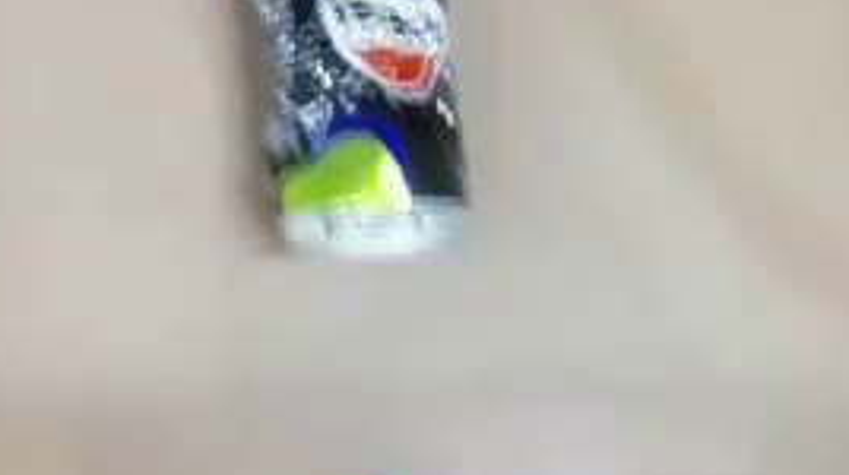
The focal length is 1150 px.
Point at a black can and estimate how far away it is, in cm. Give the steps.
Pixel: (346, 39)
Endpoints: (251, 42), (450, 29)
Size in pixels = √((450 − 251)² + (42 − 29)²) = 199 px
True size ≈ 6.1 cm
Depth = focal length × true size / size in pixels = 1150 × 6.1 / 199 = 35.3 cm
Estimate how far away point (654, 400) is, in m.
0.41
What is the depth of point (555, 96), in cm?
40.7
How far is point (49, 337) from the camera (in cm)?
32.5
